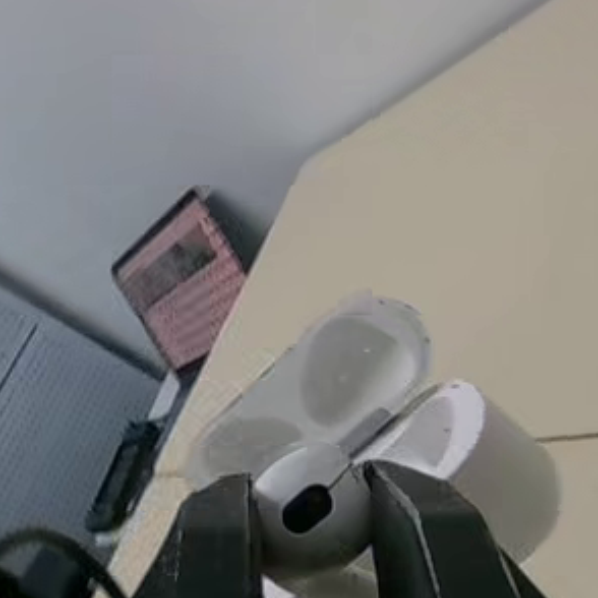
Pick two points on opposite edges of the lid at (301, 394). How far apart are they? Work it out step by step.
Real size ≈ 2.1 cm
Opposite edges: (272, 364), (354, 449)
Size in pixels = sqrt((354 - 272)^2 + (449 - 364)^2) = 118 px
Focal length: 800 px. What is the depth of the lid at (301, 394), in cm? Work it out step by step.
Distance from the camera = focal length * real size / size in pixels = 800 * 2.1 / 118 = 14.2 cm
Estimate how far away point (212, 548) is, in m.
0.079
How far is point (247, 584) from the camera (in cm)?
7.2
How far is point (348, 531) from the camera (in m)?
0.096
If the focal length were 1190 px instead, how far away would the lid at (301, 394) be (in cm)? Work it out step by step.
Distance from the camera = focal length * real size / size in pixels = 1190 * 2.1 / 118 = 21.2 cm
